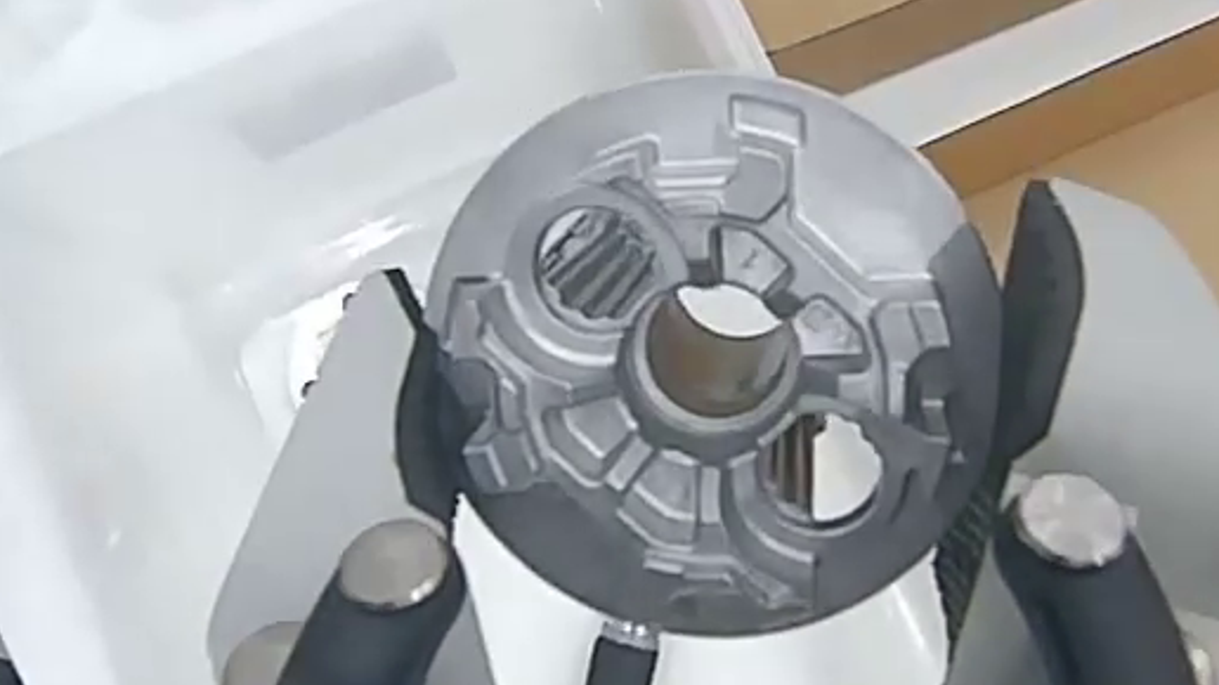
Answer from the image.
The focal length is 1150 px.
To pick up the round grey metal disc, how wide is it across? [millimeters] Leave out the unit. 53
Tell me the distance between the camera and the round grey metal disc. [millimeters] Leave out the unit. 111
